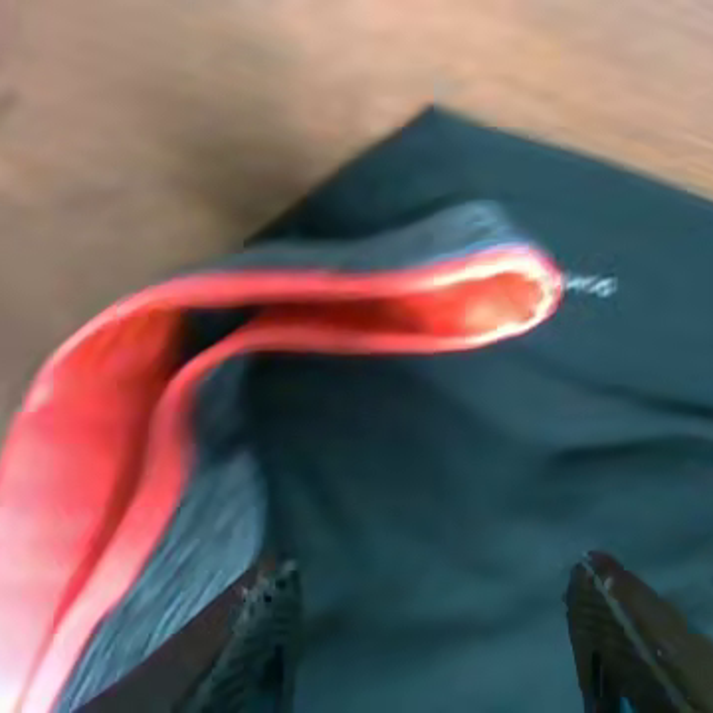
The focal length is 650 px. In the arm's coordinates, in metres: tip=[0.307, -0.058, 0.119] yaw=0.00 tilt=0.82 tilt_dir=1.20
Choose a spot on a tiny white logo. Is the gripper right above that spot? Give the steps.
Tiny white logo: at (593, 282)
Going straight down, the gripper lands at: (289, 565)
Error right in the image ≈ 0.122 m
Error up in the image ≈ 0.120 m
Image right, in the arm's axes = (cos(yaw), sin(yaw)) = (cos(0.00), sin(0.00)) = (1.000, 0.000)
Image up, in the arm's axes = (-sin(yaw), cos(yaw)) = (0.000, 1.000)
Move = error right * image right + error up * image up = 0.122 * (1.000, 0.000) + 0.120 * (0.000, 1.000) = (0.122, 0.120) m
New position = tip + move = (0.307, -0.058) + (0.122, 0.120) = (0.429, 0.062) m
Distance to move = sqrt(0.122^2 + 0.120^2) = 0.171 m
Lined up (within 0.02 m)? 0.171 >= 0.02, so no
